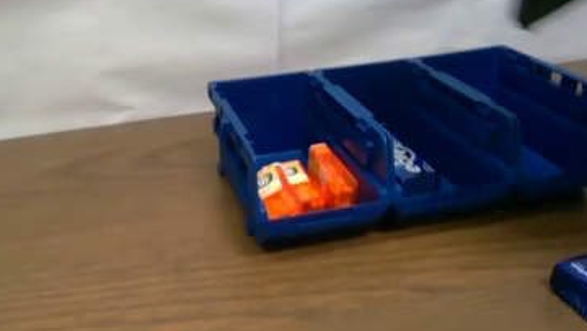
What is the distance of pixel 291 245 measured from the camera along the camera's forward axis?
40.8cm

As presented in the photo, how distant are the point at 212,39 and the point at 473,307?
374 millimetres

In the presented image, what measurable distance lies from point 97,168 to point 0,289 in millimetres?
180

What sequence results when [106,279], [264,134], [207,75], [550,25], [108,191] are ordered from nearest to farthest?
[106,279] → [108,191] → [264,134] → [207,75] → [550,25]

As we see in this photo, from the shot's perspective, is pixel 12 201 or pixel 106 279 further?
pixel 12 201

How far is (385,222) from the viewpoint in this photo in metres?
0.422

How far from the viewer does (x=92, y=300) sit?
34.3cm

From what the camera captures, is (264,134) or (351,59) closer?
(264,134)

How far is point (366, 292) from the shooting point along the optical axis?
0.366 meters

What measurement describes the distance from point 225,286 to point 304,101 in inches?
8.16

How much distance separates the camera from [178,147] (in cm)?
54.6

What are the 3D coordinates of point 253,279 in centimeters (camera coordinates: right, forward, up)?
(-2.9, 37.2, -8.1)

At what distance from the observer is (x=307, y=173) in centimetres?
46.3

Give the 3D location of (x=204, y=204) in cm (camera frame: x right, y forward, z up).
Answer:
(-7.7, 45.3, -3.4)

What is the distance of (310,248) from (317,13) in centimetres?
30.3

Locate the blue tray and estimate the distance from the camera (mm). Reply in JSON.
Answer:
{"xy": [571, 142], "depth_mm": 485}

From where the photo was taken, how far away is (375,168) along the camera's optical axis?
0.400 metres

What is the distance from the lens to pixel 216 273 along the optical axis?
37.5 cm
